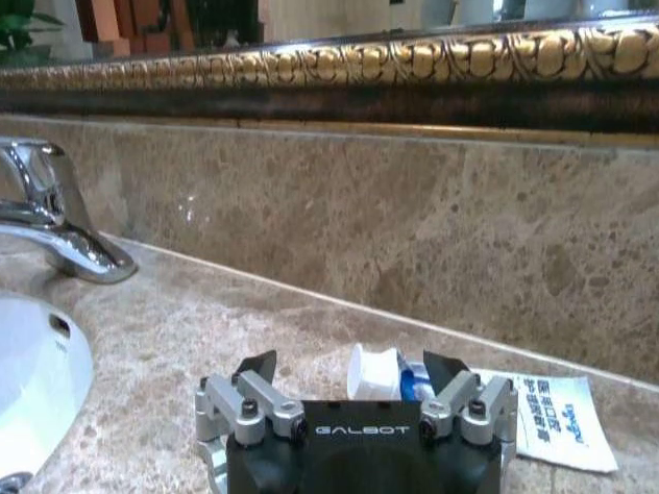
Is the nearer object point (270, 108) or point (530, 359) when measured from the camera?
point (530, 359)

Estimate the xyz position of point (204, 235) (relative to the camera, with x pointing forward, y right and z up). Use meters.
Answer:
(0.409, -0.151, 0.011)

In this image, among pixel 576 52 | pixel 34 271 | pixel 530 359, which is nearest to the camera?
pixel 576 52

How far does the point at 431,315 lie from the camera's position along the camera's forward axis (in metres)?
0.292

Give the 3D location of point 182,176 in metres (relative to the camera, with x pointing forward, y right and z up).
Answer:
(0.407, -0.176, 0.063)

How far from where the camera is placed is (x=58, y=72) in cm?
46.7

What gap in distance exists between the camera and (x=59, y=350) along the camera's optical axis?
15.19 inches

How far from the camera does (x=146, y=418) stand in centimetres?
23.3

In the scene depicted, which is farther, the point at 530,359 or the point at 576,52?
the point at 530,359

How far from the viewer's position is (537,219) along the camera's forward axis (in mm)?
238

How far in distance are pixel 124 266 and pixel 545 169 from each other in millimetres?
430

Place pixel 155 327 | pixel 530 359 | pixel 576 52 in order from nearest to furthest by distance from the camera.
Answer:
pixel 576 52
pixel 530 359
pixel 155 327

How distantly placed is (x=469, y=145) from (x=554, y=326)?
118 mm

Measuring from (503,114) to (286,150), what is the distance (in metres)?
0.189

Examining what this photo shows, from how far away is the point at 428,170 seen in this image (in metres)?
0.269

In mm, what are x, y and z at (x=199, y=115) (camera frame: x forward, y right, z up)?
(377, -145, 110)

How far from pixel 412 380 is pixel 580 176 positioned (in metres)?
0.151

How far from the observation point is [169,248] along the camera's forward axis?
0.445m

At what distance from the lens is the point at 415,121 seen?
26.9 cm

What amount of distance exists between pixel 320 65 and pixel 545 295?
221 mm

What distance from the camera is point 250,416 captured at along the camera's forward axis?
0.122 m

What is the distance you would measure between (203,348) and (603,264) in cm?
30.6
